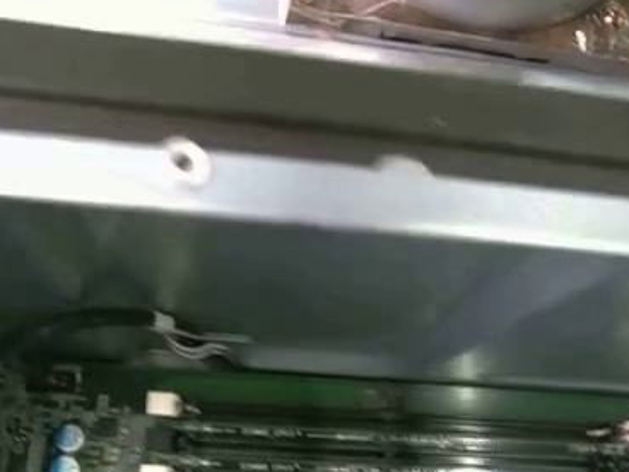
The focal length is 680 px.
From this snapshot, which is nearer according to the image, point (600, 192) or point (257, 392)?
point (600, 192)

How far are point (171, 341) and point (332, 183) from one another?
12.7 cm

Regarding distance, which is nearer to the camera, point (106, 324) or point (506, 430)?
point (106, 324)

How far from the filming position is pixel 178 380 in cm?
20.8

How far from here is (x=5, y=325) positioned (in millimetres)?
156

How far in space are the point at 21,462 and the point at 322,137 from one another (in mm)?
168

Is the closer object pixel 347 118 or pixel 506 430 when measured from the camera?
pixel 347 118

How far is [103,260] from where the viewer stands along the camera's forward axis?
0.427 ft

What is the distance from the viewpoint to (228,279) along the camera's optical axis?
0.141 metres

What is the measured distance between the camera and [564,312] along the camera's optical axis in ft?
0.474

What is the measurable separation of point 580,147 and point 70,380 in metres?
0.173

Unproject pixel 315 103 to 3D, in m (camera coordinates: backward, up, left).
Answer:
(-0.074, 0.014, 0.000)

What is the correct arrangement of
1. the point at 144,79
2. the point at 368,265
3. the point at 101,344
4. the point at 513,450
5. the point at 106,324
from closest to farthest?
the point at 144,79 < the point at 368,265 < the point at 106,324 < the point at 101,344 < the point at 513,450

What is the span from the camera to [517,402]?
0.731 ft

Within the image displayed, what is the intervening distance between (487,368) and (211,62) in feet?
0.506

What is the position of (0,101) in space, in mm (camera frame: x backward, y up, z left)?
(-69, 14, 32)

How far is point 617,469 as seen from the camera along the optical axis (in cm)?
21.1

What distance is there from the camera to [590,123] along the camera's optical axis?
0.078m

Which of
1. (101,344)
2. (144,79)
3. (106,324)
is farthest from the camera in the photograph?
(101,344)

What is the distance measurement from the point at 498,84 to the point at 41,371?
0.174m

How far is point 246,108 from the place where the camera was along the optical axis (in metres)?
0.073

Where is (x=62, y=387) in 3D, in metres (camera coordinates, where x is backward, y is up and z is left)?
(-0.203, -0.047, 0.078)
